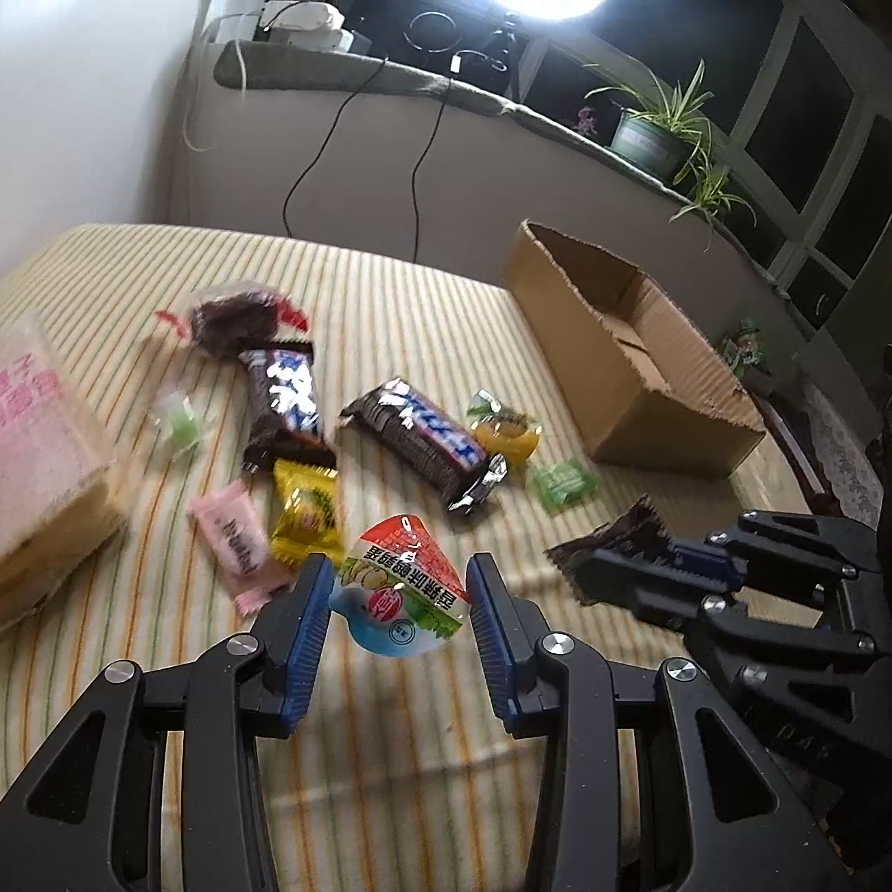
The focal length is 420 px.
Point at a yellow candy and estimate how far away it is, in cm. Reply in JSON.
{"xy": [306, 512], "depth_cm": 14.7}
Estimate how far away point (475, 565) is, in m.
0.115
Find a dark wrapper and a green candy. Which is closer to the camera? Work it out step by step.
Dark wrapper: at (621, 536), depth ≈ 12.1 cm
Green candy: at (563, 484), depth ≈ 21.6 cm
Comparison: 12.1 < 21.6
Answer: dark wrapper
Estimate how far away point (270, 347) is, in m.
0.204
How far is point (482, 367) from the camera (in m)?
0.270
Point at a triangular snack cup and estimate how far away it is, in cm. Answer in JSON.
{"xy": [402, 604], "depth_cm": 11.1}
